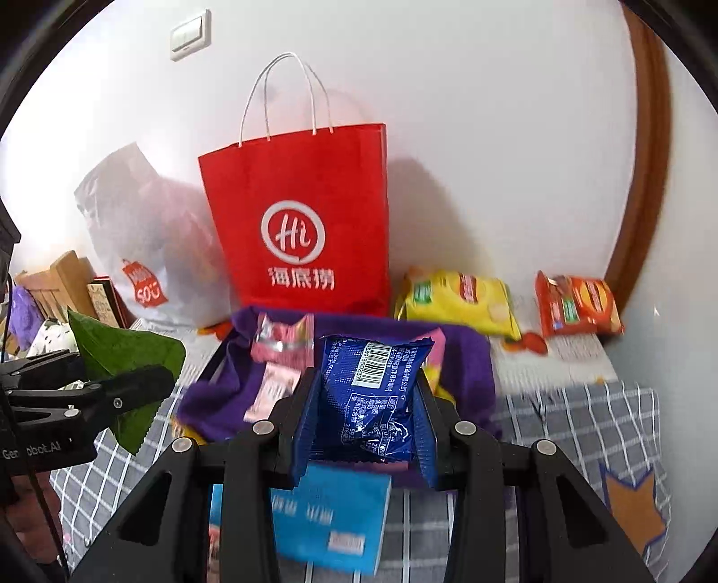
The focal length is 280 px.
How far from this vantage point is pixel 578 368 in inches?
12.51

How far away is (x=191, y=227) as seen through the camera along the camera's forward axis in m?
0.35

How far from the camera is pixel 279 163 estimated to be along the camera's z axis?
26.3cm

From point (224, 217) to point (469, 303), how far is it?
1.171 feet

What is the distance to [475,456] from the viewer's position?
0.209ft

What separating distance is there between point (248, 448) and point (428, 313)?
332 millimetres

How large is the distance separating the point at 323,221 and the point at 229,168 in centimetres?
13.4

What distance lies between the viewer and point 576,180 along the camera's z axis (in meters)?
0.32

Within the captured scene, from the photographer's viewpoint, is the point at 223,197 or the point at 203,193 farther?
the point at 203,193

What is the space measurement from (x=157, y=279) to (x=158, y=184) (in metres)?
0.14

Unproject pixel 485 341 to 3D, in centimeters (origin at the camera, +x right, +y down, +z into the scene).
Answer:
(15.9, 4.6, 33.8)

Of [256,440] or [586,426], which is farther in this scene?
[586,426]

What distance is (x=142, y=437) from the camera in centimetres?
9.7

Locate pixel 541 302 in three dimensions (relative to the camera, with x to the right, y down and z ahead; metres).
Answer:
(0.297, -0.005, 0.397)

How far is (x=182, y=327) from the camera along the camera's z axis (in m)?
0.41

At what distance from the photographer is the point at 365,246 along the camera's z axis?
0.32m

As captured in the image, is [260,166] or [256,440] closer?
[256,440]
